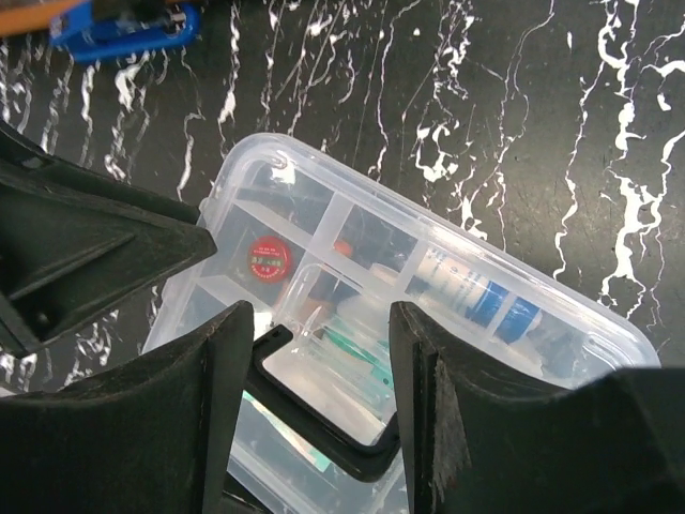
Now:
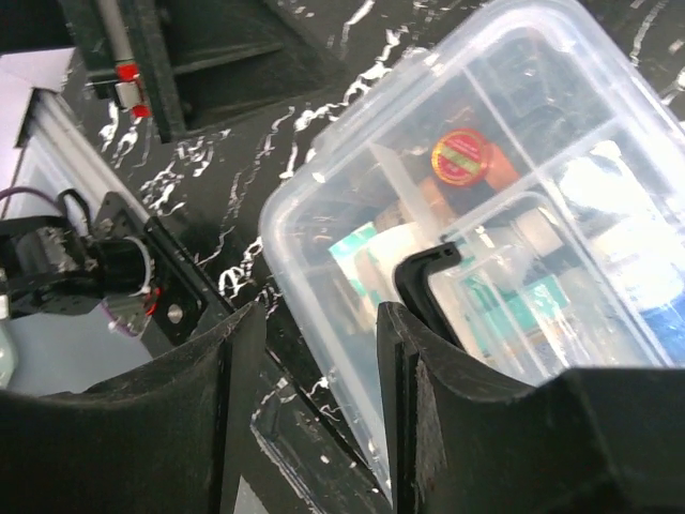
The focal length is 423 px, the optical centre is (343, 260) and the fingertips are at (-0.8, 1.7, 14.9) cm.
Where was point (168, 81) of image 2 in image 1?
[6, 309]
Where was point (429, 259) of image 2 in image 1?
[260, 346]
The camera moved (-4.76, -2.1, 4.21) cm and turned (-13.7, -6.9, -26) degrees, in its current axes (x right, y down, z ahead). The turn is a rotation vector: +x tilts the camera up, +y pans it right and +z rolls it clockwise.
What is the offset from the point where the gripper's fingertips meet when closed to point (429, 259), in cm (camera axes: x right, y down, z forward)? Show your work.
Same point in image 1: (260, 346)
Lens distortion: small
Corrected for the turn = (260, 346) rotated by (13.7, 6.9, 26) degrees = (305, 214)
Parallax in x = 305 - 429 = -124 px
Pixels from centre = 305 - 343 = -38 px
Depth = (focal length * move right - pixels from centre * move ahead) / parallax = (423 * (-4.76) - (-38) * 4.21) / (-124) = (-2013.48 - (-159.98)) / (-124) = -1853.5 / (-124) = 14.9 cm
Right of the camera = (x - centre x) * depth / focal length = (429 - 343) * 14.9 / 423 = 3.0 cm
Down from the camera = (y - centre y) * depth / focal length = (259 - 260) * 14.9 / 423 = 0.0 cm
Offset = (right, down, depth) - fingertips = (3.0, 0.0, 14.9) - (-0.8, 1.7, 14.9) = (3.8, -1.7, 0.0) cm
Would closing now pinch that exact spot? maybe
